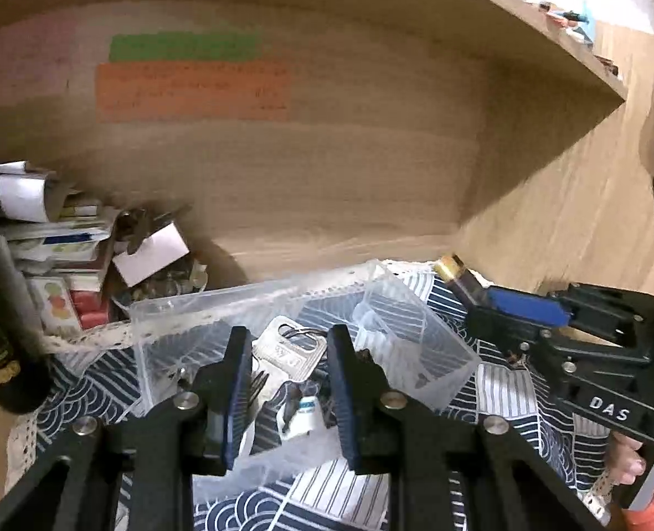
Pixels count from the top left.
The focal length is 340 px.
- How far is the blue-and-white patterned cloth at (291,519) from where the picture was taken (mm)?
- 194 millimetres
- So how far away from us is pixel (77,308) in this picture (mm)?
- 247 millimetres
